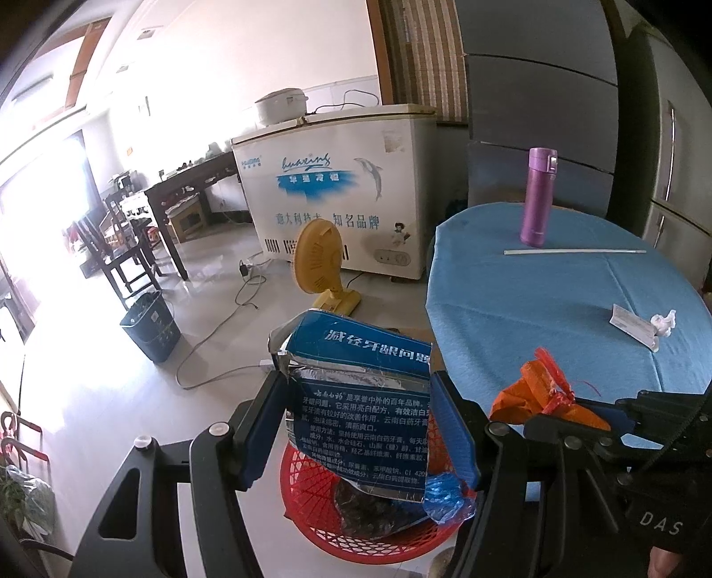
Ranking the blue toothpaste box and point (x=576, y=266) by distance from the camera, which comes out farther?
point (x=576, y=266)
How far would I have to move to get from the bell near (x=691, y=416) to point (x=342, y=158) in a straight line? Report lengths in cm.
can't see any bell
